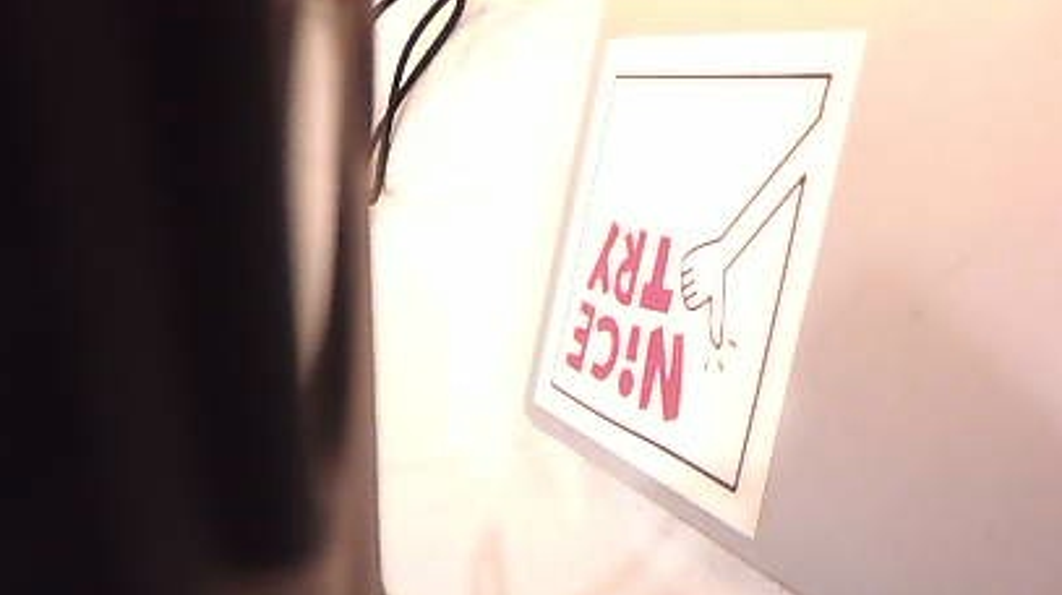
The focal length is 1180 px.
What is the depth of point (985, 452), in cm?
16.7
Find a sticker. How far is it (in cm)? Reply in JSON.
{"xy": [711, 144], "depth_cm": 24.0}
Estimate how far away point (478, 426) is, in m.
0.370
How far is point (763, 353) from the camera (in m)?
0.215
